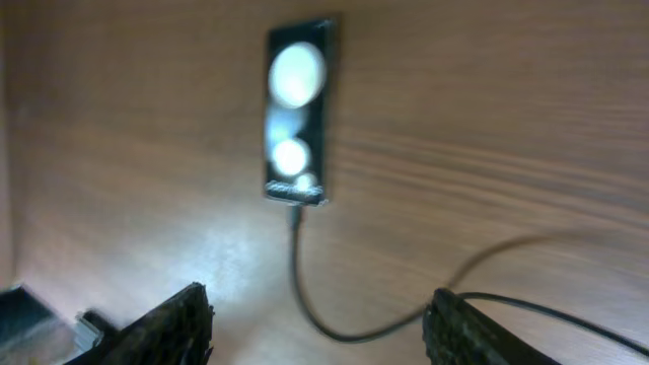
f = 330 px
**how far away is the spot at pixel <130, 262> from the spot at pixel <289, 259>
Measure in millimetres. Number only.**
300

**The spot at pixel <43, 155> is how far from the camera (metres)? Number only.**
0.620

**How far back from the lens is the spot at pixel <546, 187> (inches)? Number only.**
8.5

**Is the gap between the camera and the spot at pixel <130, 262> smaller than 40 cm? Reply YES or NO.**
NO

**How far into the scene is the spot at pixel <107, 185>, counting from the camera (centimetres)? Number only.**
50.5

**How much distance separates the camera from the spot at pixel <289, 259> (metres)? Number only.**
0.332

